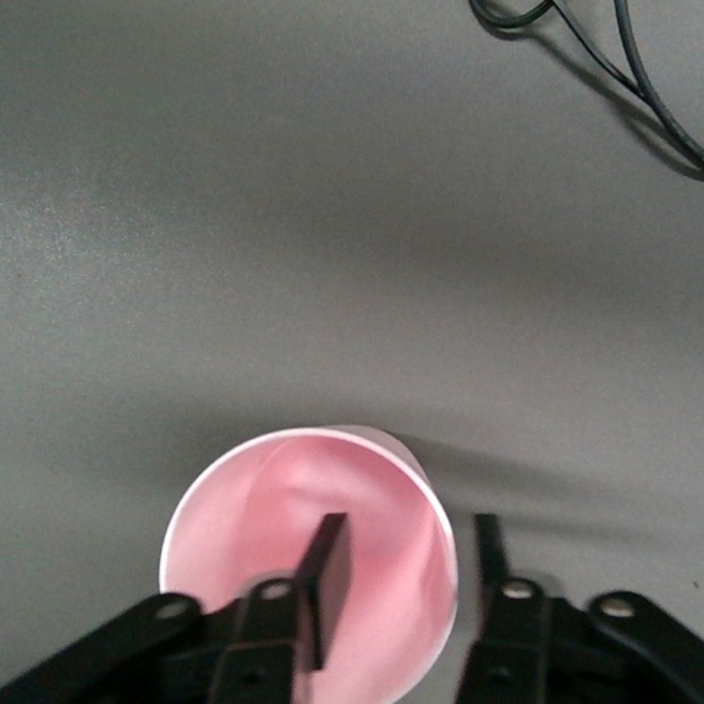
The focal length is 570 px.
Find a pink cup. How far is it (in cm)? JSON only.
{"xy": [244, 524], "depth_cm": 17.6}
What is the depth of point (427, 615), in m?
0.158
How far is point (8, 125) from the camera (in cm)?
22.7
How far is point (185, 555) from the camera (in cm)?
14.5
